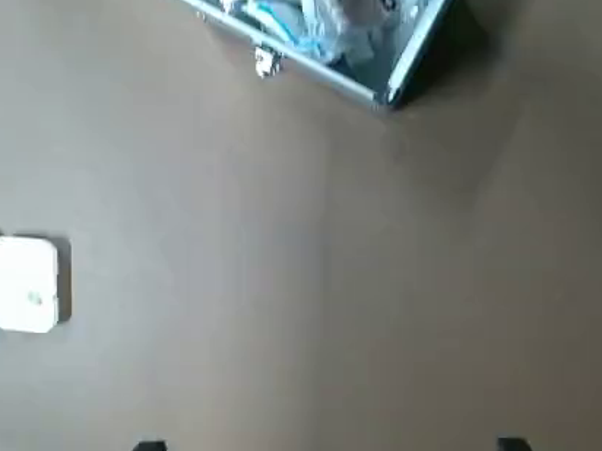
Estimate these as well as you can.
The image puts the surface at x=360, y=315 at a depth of 0.652 m.
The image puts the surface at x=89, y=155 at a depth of 0.689 m.
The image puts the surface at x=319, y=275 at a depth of 0.656 m.
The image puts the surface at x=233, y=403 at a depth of 0.691 m.
